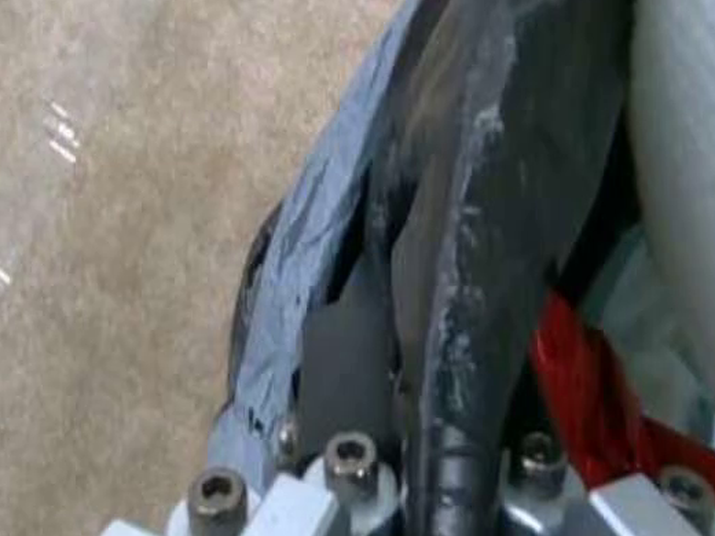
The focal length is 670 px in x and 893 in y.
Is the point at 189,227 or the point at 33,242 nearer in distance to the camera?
the point at 33,242

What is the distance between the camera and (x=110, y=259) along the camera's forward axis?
0.534 metres

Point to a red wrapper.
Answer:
(587, 393)

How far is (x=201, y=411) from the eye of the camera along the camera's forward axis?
0.514m

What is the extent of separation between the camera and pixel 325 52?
0.701 metres

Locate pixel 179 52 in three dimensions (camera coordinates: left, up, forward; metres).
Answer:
(0.169, 0.153, 0.634)

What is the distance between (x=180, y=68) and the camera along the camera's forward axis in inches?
24.73

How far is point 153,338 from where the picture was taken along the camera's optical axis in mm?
522

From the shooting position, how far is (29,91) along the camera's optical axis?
56.4 centimetres

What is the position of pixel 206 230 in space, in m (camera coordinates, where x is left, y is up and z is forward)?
(0.130, 0.025, 0.574)

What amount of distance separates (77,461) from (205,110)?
0.877 feet

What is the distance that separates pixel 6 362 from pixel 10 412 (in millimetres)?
30

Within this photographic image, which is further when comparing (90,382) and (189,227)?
(189,227)

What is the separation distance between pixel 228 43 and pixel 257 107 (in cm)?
6.2

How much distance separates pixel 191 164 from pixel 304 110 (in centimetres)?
12.6

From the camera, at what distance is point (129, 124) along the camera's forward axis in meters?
0.586

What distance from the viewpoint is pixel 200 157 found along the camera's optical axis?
599 millimetres
